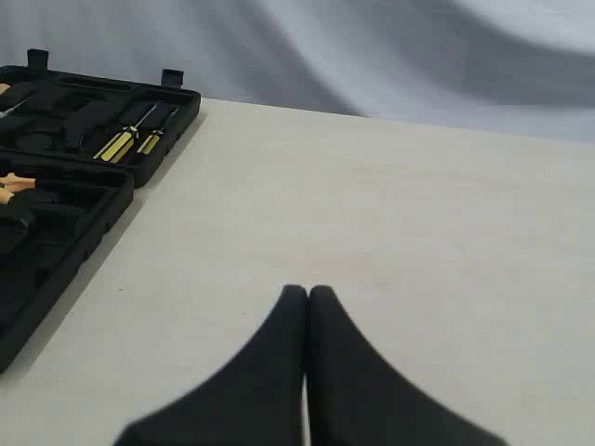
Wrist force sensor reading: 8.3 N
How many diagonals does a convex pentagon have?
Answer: Five diagonals
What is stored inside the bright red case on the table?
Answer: The case is black; it holds tools.
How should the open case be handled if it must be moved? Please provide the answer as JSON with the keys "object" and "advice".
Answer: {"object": "open black case", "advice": "Make sure the contents are secure, close and latch the case if possible, and keep it level while moving it."}
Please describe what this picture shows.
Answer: The picture shows a pale, mostly bare tabletop with an open black case holding several tools at the left, and dark gripper fingers at the bottom.
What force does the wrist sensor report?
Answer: The wrist sensor reports a force of 8.3 N.
Looking down the gripper's axis, how far ahead of the tips is the toolbox at [101, 218] (metres)? Number only.
Answer: 0.254
